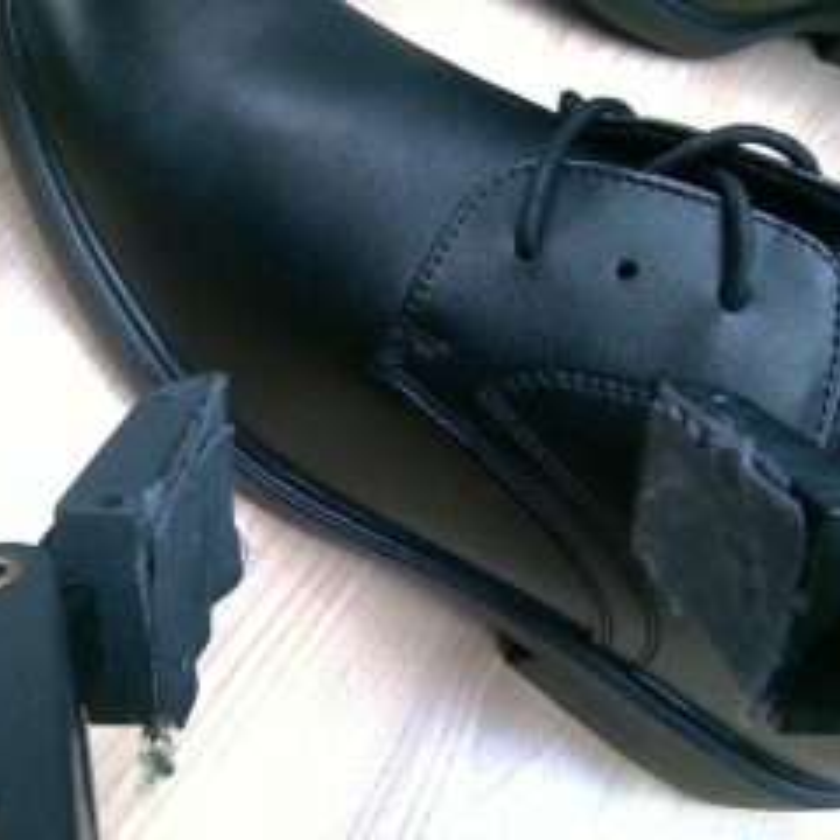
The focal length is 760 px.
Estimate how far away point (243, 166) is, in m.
0.152
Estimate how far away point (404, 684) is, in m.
0.179
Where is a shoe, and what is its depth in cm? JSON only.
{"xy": [470, 271], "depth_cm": 13.5}
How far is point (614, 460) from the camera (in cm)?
12.9
